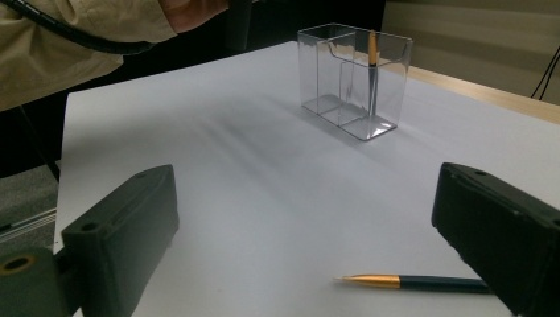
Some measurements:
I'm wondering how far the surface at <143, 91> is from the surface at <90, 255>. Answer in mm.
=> The distance separating the surface at <90, 255> and the surface at <143, 91> is roughly 520 millimetres.
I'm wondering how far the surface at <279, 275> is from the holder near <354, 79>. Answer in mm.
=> The distance separating the holder near <354, 79> and the surface at <279, 275> is roughly 205 millimetres.
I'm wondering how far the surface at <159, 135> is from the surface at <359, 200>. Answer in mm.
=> The distance separating the surface at <359, 200> and the surface at <159, 135> is roughly 268 millimetres.
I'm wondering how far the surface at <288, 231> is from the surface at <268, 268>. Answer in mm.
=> The distance separating the surface at <268, 268> and the surface at <288, 231> is roughly 36 millimetres.
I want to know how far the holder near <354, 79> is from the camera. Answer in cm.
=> The distance from the camera to the holder near <354, 79> is 29.7 centimetres.
